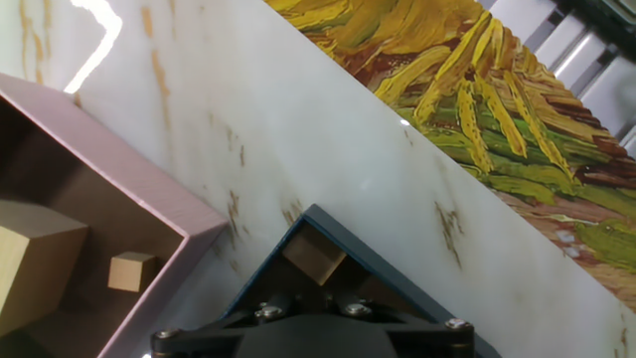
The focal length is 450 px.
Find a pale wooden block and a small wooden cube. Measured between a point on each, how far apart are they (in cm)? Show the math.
Pale wooden block: pixel (43, 237), depth ≈ 24.8 cm
Small wooden cube: pixel (133, 265), depth ≈ 27.2 cm
Offset across the image ≈ 4.4 cm
Depth offset = 27.2 − 24.8 = 2.4 cm
Total distance = √(offset across the image² + depth offset²) = √(4.4² + 2.4²) = 5.0 cm
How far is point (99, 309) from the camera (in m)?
0.295
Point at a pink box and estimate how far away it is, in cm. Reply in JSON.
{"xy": [43, 104], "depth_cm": 24.9}
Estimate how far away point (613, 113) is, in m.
0.279
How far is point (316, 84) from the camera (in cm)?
28.7
